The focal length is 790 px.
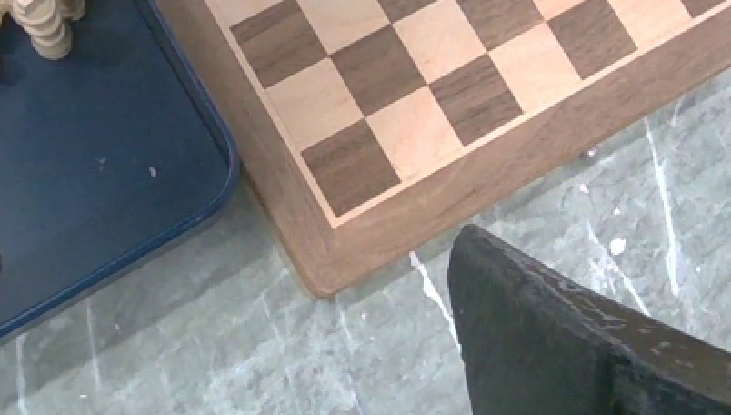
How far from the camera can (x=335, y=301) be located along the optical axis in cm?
33.8

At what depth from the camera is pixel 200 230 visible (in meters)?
0.32

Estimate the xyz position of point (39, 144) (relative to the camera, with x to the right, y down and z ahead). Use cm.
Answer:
(-13.8, -2.6, 31.5)

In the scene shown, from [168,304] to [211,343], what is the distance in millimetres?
24

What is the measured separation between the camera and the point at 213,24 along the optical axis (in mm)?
314

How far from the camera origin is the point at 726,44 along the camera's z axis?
36.5 cm

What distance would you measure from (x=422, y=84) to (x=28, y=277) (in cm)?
18.1

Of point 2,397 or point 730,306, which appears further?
point 730,306

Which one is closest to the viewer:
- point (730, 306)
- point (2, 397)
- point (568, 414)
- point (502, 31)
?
point (568, 414)

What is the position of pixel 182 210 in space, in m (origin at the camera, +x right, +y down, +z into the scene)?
(-0.077, 0.001, 0.324)

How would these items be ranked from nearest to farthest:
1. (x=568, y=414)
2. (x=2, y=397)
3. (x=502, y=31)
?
(x=568, y=414), (x=2, y=397), (x=502, y=31)

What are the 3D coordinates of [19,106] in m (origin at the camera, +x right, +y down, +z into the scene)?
(-0.147, -0.042, 0.315)

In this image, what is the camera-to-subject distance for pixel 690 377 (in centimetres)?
8.3

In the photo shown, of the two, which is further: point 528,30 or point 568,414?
point 528,30

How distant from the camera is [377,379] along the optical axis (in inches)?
13.31

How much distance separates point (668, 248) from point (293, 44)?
0.19m

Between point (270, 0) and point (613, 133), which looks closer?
point (270, 0)

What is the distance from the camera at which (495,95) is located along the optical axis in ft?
1.11

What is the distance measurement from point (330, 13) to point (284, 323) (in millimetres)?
131

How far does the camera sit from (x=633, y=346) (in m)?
0.09

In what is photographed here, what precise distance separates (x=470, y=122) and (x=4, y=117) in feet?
0.64

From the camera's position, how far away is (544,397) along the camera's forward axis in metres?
0.11
